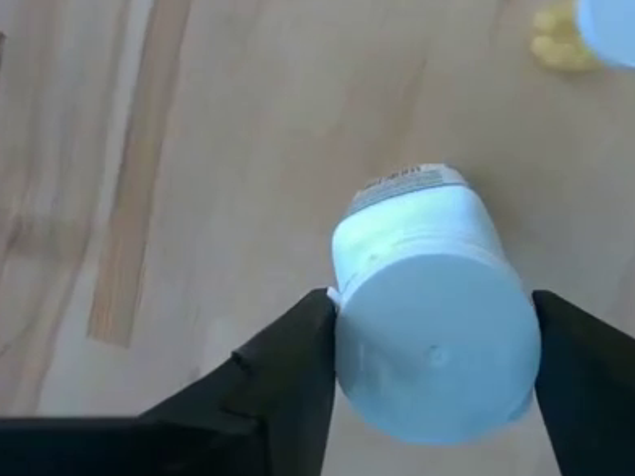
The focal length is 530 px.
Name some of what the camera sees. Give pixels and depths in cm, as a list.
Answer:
- white bottle (423,311): 8.8 cm
- yellow bottle (634,12): 9.2 cm

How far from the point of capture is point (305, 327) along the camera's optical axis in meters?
0.086

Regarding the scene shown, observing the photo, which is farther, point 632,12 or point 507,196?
point 507,196

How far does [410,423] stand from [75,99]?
156 millimetres

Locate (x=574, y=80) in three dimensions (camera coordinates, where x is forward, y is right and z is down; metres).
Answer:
(0.158, 0.082, -0.051)

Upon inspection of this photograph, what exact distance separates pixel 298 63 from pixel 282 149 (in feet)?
0.093

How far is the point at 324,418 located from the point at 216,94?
0.122 metres

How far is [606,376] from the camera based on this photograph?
0.223 ft

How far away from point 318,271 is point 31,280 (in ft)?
0.345

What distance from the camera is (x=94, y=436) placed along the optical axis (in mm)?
37

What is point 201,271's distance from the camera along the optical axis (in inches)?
7.71

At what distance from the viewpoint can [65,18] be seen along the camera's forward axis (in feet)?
0.589

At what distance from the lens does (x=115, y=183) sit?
0.192 meters

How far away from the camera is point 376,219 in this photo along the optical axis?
0.351 ft

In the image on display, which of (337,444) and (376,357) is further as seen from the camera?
(337,444)

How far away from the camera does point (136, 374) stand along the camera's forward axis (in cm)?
21.2

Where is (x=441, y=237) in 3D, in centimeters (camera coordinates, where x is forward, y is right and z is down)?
(9.2, 2.2, 0.0)

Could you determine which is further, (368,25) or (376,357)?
(368,25)
